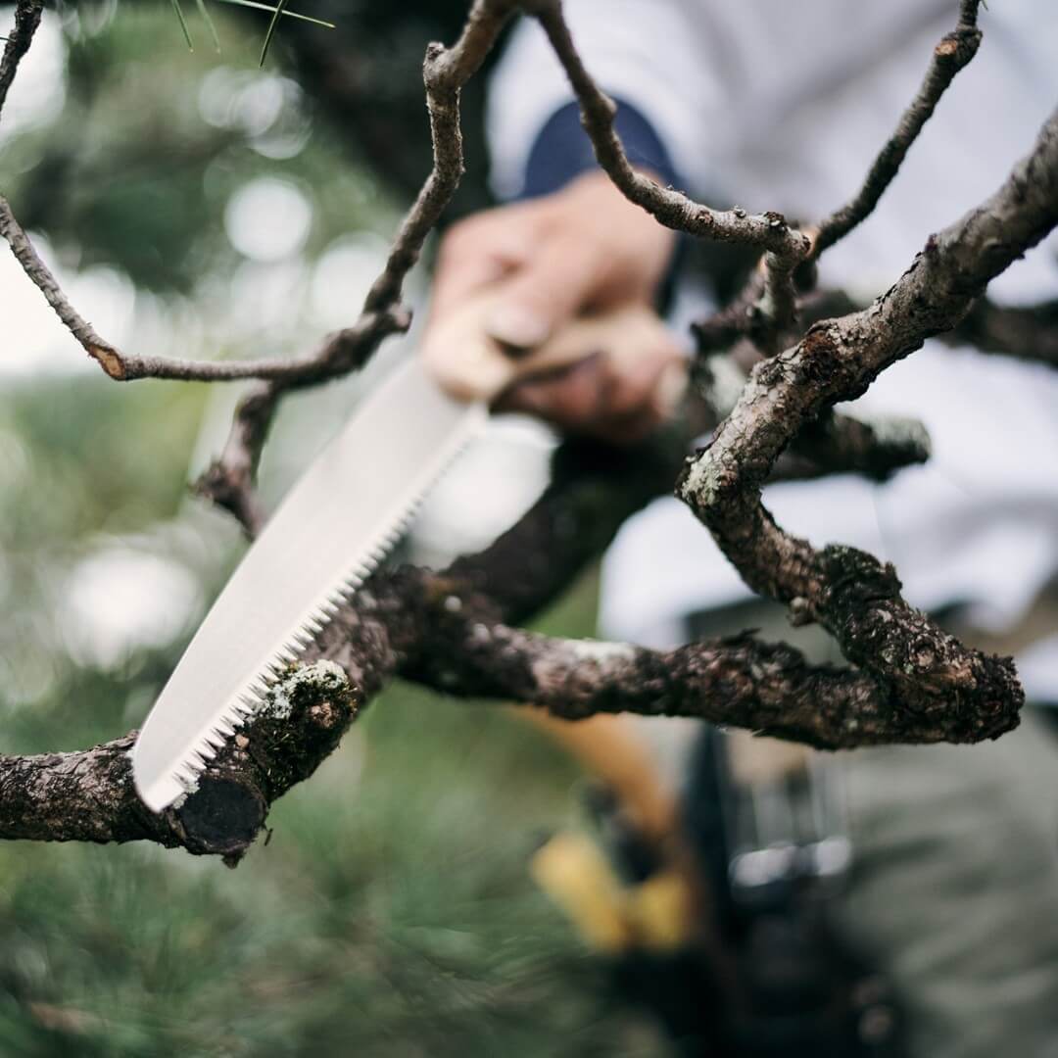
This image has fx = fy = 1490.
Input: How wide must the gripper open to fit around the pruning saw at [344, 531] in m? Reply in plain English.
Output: Around 0.042 m, I'd say.
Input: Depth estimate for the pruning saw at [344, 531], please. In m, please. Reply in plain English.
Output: It's roughly 0.560 m from the lens.
